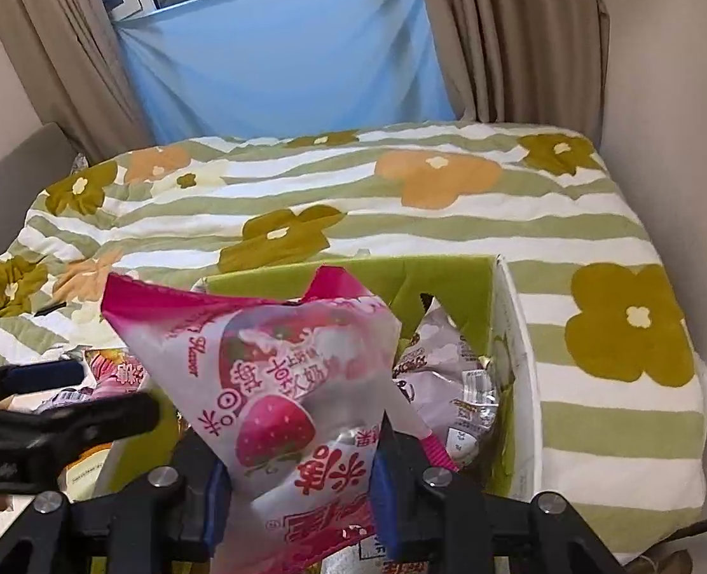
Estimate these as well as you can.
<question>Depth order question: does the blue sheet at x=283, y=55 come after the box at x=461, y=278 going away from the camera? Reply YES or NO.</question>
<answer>YES.</answer>
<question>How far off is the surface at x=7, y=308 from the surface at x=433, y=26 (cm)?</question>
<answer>155.8 cm or so.</answer>
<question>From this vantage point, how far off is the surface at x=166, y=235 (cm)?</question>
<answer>97.3 cm.</answer>
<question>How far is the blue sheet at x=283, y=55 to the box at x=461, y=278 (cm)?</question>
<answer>That's roughly 134.4 cm.</answer>
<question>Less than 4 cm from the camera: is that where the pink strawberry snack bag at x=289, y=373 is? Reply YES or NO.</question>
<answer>NO.</answer>
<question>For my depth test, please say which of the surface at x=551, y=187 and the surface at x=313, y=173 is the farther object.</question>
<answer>The more distant is the surface at x=313, y=173.</answer>
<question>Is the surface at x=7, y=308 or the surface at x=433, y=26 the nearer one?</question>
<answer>The surface at x=7, y=308 is the nearer one.</answer>
